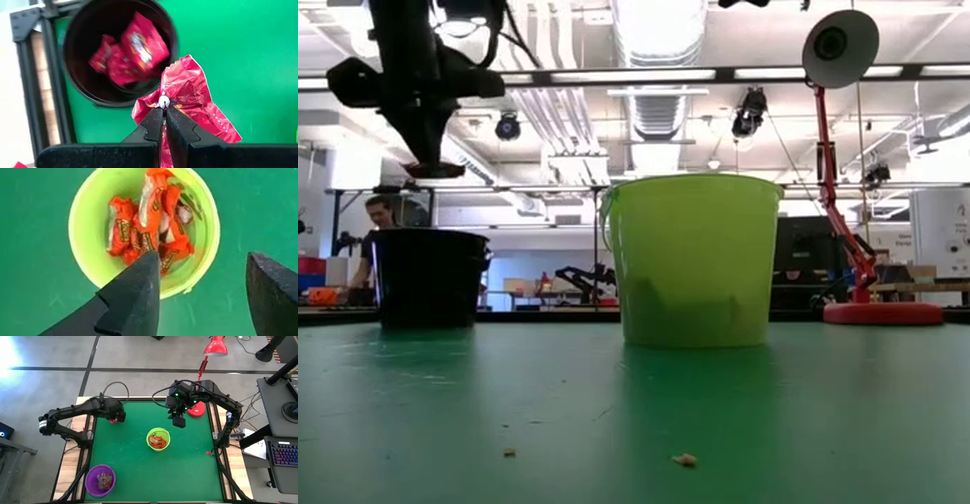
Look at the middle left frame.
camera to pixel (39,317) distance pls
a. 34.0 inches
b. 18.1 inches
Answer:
b.
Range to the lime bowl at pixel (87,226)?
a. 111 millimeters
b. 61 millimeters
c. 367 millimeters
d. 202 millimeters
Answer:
c.
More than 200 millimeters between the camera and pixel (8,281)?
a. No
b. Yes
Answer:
b.
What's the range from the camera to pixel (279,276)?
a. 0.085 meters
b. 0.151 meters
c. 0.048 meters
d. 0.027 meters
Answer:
a.
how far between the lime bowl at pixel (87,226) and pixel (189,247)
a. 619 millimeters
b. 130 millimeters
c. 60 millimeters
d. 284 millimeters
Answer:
b.
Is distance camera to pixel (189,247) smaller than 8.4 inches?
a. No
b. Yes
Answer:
a.
